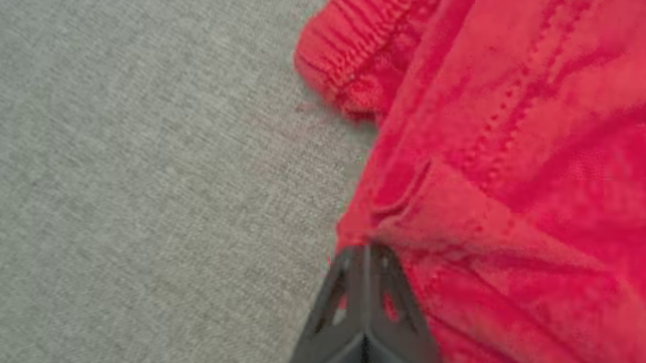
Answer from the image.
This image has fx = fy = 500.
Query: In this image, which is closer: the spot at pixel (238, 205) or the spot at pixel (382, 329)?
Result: It's the spot at pixel (382, 329).
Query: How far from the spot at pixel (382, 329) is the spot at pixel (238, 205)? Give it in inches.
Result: Close to 2.6 inches.
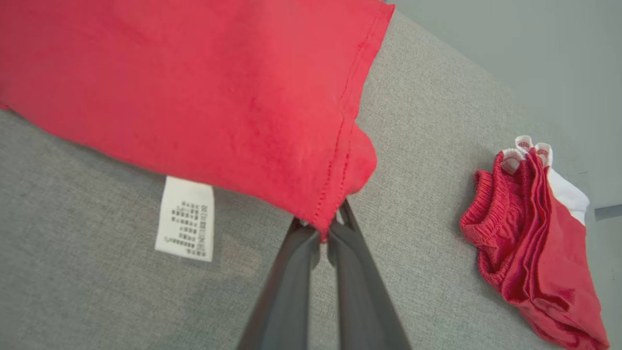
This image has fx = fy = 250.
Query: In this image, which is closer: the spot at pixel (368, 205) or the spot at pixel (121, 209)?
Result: It's the spot at pixel (121, 209).
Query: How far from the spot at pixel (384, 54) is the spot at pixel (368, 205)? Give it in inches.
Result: Close to 6.6 inches.
